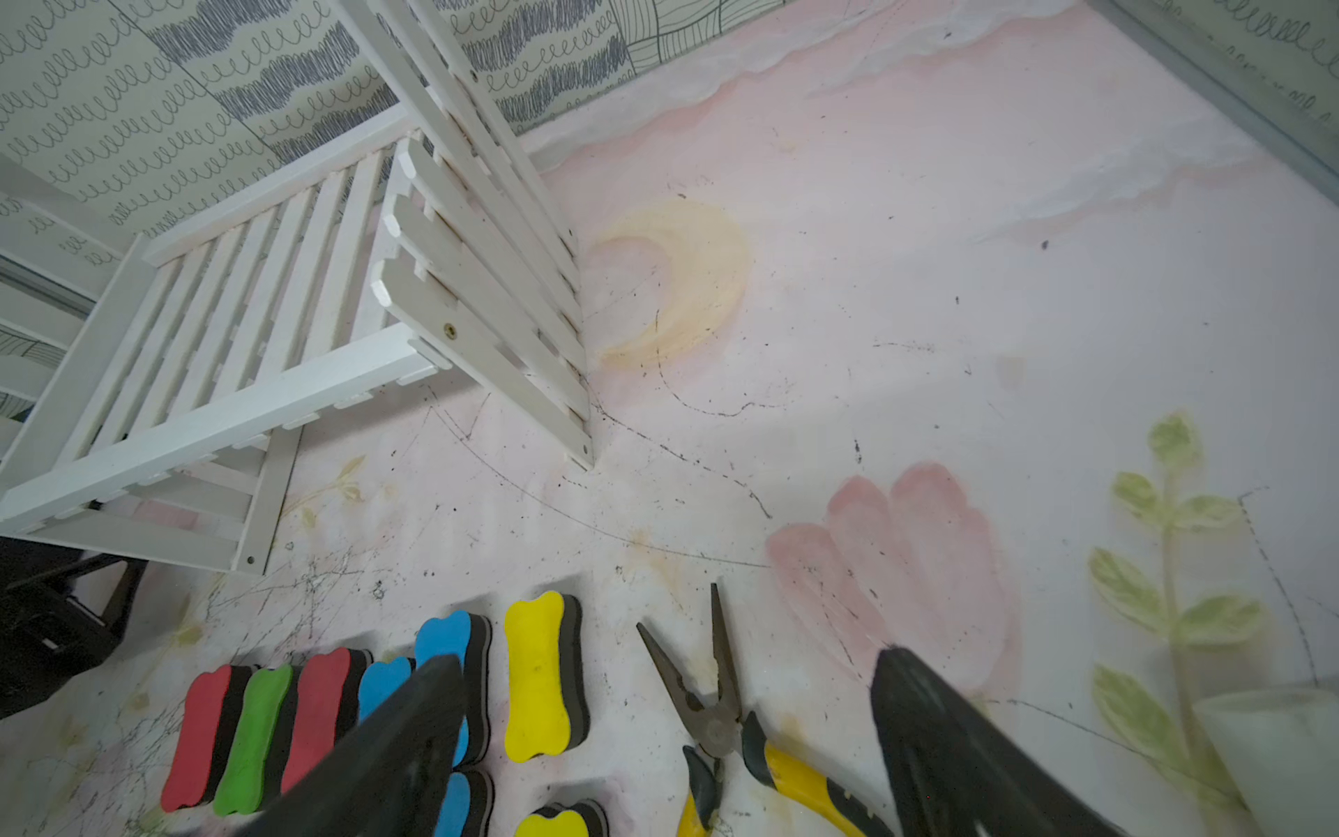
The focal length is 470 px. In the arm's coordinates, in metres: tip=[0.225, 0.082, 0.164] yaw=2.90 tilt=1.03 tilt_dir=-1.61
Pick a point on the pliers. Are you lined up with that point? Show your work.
Pliers: pixel (713, 725)
Going straight down, the gripper lands at: (770, 693)
Gap right in the picture ≈ -0.026 m
Gap up in the picture ≈ -0.012 m
Picture right, in the arm's axes = (cos(yaw), sin(yaw)) = (cos(2.90), sin(2.90)) = (-0.971, 0.239)
Picture up, in the arm's axes = (-sin(yaw), cos(yaw)) = (-0.239, -0.971)
Move = gap right * picture right + gap up * picture up = -0.026 * (-0.971, 0.239) + (-0.012) * (-0.239, -0.971) = (0.028, 0.005) m
Target = tip + move = (0.225, 0.082) + (0.028, 0.005) = (0.253, 0.087) m
Distance to move = sqrt(0.028^2 + 0.005^2) = 0.028 m
Lined up (within 0.02 m)? 0.028 >= 0.02, so no
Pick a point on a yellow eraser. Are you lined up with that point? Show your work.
Yellow eraser: pixel (551, 719)
Going straight down, the gripper lands at: (770, 693)
Gap right in the picture ≈ -0.105 m
Gap up in the picture ≈ -0.010 m
Picture right, in the arm's axes = (cos(yaw), sin(yaw)) = (cos(2.90), sin(2.90)) = (-0.971, 0.239)
Picture up, in the arm's axes = (-sin(yaw), cos(yaw)) = (-0.239, -0.971)
Move = gap right * picture right + gap up * picture up = -0.105 * (-0.971, 0.239) + (-0.010) * (-0.239, -0.971) = (0.104, -0.015) m
Target = tip + move = (0.225, 0.082) + (0.104, -0.015) = (0.329, 0.067) m
Distance to move = sqrt(0.104^2 + (-0.015)^2) = 0.105 m
Lined up (within 0.02 m)? 0.105 >= 0.02, so no
